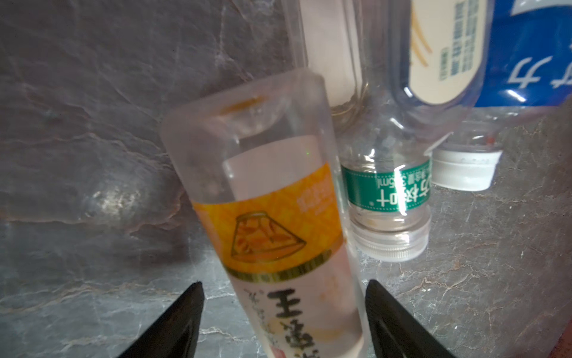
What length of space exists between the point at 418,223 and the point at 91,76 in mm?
154

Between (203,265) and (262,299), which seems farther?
(203,265)

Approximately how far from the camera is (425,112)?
0.216ft

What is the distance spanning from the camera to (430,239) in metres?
0.183

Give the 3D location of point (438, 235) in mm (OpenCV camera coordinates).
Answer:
(143, 50, 186)

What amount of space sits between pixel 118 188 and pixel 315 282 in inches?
3.67

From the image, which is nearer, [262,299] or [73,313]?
[262,299]

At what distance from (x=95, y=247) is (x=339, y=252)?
0.110 m

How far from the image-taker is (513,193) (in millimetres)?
213

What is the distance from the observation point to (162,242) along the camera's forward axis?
0.339 feet

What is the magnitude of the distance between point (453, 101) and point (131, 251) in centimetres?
14.9

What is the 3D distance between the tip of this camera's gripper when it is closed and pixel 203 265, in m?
0.049

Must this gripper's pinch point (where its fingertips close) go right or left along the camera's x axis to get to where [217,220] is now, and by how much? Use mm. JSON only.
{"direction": "left", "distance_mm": 19}

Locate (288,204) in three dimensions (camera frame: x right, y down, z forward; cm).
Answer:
(0.1, 0.7, 5.6)

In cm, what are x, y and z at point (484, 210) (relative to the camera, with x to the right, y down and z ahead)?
(20.2, 3.1, 20.2)

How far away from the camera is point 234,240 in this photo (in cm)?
6.1

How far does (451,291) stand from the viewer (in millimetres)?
221

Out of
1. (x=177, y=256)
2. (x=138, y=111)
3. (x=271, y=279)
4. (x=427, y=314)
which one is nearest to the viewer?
(x=271, y=279)

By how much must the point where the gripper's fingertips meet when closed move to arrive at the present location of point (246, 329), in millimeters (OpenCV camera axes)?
(-25, 45, 42)

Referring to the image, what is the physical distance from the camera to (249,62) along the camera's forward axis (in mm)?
97

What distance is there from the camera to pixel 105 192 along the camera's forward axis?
3.54 inches

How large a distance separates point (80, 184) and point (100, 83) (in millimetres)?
41

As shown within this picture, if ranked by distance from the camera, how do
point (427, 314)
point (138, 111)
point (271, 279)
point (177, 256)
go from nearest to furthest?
point (271, 279)
point (138, 111)
point (177, 256)
point (427, 314)

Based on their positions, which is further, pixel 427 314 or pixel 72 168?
pixel 427 314

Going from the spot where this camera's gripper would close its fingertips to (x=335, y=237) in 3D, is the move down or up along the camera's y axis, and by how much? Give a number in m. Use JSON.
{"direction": "up", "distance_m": 0.032}

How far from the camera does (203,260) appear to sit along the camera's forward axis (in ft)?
0.373

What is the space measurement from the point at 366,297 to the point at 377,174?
0.053m
